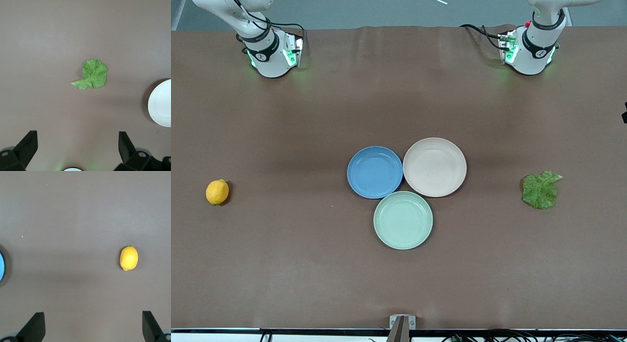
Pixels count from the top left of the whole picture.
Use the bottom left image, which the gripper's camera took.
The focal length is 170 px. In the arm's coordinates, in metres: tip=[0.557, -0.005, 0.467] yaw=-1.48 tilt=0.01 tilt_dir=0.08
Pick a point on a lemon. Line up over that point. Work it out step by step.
Lemon: pixel (129, 258)
Spot straight below the gripper: (100, 257)
Offset right in the picture ≈ 0.101 m
Offset up in the picture ≈ 0.002 m
Picture right, in the arm's axes = (cos(yaw), sin(yaw)) = (cos(-1.48), sin(-1.48)) = (0.091, -0.996)
Picture up, in the arm's axes = (-sin(yaw), cos(yaw)) = (0.996, 0.091)
Move = offset right × picture right + offset up × picture up = 0.101 × (0.091, -0.996) + 0.002 × (0.996, 0.091) = (0.011, -0.100) m
New position = tip + move = (0.557, -0.005) + (0.011, -0.100) = (0.568, -0.105) m
Distance to move = √(0.011² + (-0.100)²) = 0.101 m
Lined up before the move (within 0.02 m)? 0.101 ≥ 0.02, so no
